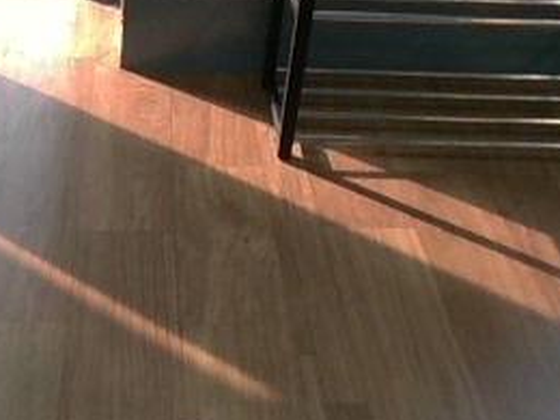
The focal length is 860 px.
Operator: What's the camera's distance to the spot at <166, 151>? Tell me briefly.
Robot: 103.8 cm.
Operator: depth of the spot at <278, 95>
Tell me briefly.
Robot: Approximately 118.3 cm.
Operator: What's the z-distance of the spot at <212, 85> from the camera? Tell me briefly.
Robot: The camera is 119.7 cm from the spot at <212, 85>.
